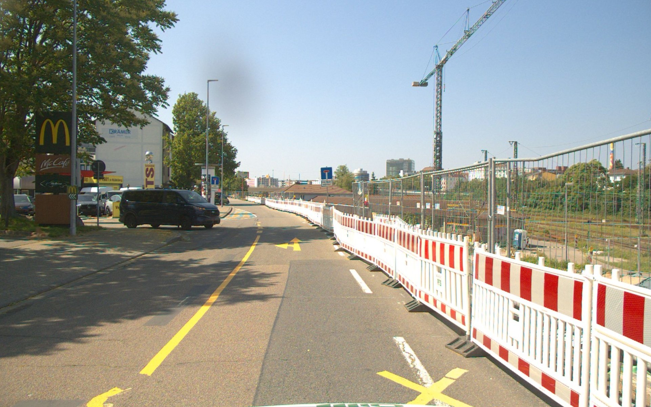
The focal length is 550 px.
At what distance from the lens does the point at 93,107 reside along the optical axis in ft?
76.8

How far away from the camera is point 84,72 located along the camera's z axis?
21753 millimetres

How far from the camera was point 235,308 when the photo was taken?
785 centimetres

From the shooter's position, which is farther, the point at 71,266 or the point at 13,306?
the point at 71,266

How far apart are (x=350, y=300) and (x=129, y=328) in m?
3.25

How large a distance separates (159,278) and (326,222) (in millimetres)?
13584

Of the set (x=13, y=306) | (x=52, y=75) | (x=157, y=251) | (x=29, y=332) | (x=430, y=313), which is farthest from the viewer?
(x=52, y=75)

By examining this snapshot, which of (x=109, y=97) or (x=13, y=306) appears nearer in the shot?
(x=13, y=306)

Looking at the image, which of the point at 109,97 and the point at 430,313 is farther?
the point at 109,97

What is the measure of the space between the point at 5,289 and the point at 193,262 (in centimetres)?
516

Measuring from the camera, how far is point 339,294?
8.96 m

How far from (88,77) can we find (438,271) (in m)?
18.9

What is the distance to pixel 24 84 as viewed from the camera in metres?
19.1

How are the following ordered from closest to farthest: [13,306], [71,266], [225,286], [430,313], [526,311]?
[526,311], [430,313], [13,306], [225,286], [71,266]

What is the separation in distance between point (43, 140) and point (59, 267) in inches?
423

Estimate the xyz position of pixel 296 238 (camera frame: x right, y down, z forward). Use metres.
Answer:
(-1.12, 1.29, 21.37)

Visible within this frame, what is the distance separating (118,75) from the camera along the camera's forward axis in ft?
72.6

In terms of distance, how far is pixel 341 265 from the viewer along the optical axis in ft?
42.8

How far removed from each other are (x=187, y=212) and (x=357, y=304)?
2003 centimetres

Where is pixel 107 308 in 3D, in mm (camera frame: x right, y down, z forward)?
(-3243, 1484, 8197)

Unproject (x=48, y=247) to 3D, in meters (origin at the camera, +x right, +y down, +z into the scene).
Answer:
(-8.28, 1.25, 16.49)

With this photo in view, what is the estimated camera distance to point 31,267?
12436mm

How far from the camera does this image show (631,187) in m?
3.81
